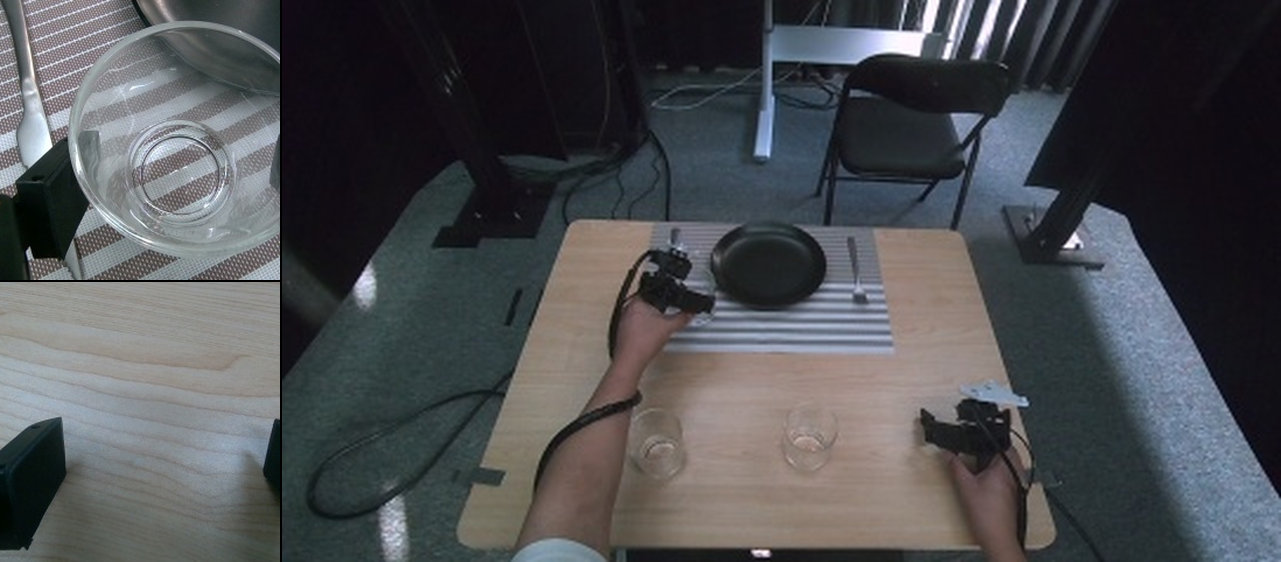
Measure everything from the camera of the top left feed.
Relative to the camera, point <42, 35> sits at a depth of 20 cm.
Relative to the camera, point <86, 232> sits at a depth of 15 cm.
The vector from the silver utensil located at <29, 105> to point <92, 28> has a length of 7 cm.
